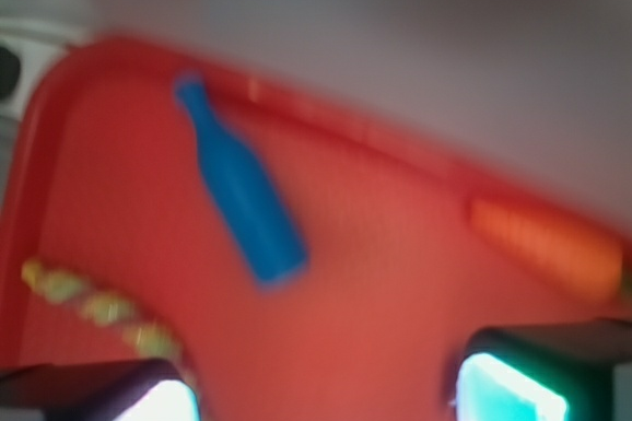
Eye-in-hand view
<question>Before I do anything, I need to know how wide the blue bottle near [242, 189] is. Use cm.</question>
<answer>about 2.9 cm</answer>
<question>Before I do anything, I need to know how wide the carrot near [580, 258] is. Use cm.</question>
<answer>about 3.4 cm</answer>
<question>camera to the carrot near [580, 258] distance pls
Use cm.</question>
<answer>about 18.8 cm</answer>
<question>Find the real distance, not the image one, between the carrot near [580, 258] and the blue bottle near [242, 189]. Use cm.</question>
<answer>about 18.0 cm</answer>
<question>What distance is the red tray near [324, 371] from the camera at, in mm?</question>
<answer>about 210 mm</answer>
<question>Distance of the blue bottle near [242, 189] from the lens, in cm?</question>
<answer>about 17.1 cm</answer>
